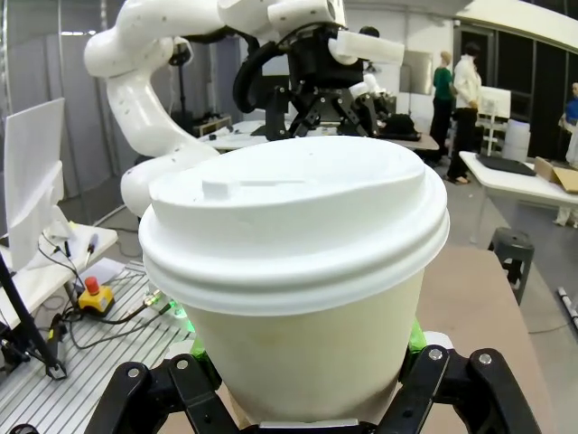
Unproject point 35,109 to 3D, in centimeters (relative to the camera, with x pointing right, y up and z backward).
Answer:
(-65.0, 29.3, -62.7)

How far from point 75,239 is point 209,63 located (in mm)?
5089

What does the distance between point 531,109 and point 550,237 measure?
3868mm

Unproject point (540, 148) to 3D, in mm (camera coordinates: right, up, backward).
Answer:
(5024, 1506, -5081)

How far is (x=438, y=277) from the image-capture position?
68.7 cm

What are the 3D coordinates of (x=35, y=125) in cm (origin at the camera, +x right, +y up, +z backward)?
(-67.1, 26.2, -65.8)

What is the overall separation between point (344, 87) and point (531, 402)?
546 millimetres

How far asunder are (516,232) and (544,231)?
4.631ft

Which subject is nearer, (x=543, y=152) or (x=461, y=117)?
(x=461, y=117)

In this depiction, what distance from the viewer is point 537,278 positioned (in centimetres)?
202.9

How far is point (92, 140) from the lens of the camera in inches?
124.13

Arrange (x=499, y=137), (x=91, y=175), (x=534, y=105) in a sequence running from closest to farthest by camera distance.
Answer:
(x=91, y=175)
(x=499, y=137)
(x=534, y=105)

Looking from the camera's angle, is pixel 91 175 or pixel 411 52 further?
pixel 411 52

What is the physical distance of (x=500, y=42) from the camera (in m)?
4.548

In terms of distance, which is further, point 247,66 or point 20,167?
point 20,167

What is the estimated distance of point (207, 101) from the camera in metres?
5.267

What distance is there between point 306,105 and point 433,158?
4473 millimetres

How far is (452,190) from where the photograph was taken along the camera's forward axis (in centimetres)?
363.5

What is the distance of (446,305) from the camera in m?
0.600

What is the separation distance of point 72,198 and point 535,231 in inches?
190.76

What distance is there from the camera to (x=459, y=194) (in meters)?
3.516

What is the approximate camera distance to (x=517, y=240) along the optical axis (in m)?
1.765

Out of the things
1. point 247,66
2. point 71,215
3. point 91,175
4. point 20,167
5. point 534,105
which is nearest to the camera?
point 247,66
